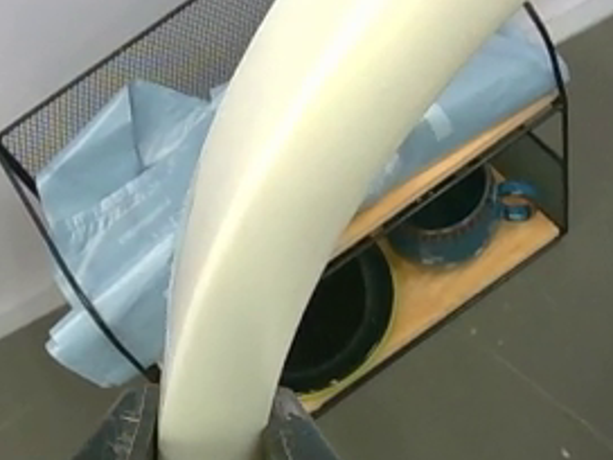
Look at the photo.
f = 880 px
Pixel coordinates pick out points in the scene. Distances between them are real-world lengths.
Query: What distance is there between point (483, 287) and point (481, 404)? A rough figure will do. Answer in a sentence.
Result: Going straight from point (483, 287) to point (481, 404) covers 9 cm.
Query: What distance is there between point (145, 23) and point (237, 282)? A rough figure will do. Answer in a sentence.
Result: Going straight from point (145, 23) to point (237, 282) covers 55 cm.
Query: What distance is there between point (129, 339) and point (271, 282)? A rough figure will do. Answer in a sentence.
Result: Going straight from point (129, 339) to point (271, 282) covers 38 cm.
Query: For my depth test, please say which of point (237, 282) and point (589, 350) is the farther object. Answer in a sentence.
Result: Seen from the camera, of point (237, 282) and point (589, 350) the further one is point (589, 350).
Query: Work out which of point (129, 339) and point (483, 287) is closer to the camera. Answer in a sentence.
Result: Of point (129, 339) and point (483, 287), the one in front from the camera's view is point (129, 339).
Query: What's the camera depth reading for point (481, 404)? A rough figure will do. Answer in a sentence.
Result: The camera is separated from point (481, 404) by 63 cm.
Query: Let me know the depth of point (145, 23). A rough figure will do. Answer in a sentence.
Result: The camera is separated from point (145, 23) by 62 cm.
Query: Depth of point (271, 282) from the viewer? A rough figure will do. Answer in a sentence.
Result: The range from the camera to point (271, 282) is 10 cm.
